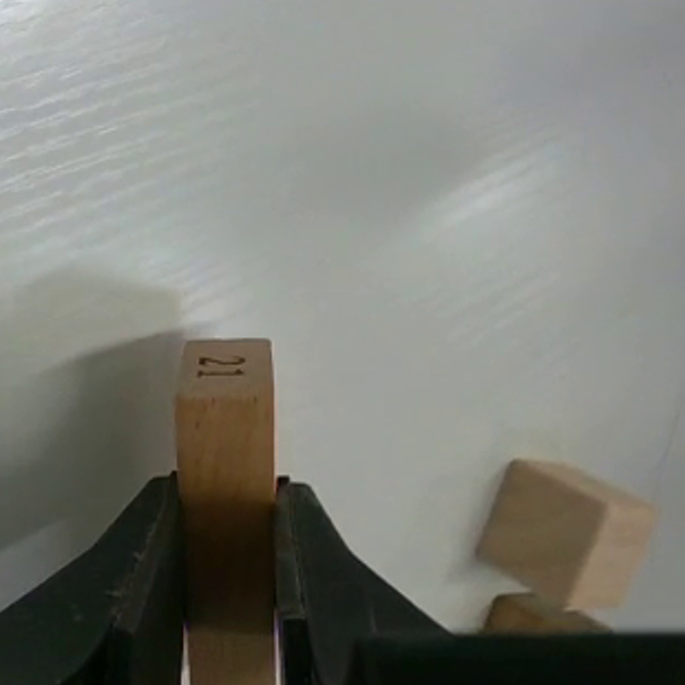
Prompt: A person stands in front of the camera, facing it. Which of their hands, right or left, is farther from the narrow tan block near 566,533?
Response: right

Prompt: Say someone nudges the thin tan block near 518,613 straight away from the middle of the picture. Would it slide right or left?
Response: right

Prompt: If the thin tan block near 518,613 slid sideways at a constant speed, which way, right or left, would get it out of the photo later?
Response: left

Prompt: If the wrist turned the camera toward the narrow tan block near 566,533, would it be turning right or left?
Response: right

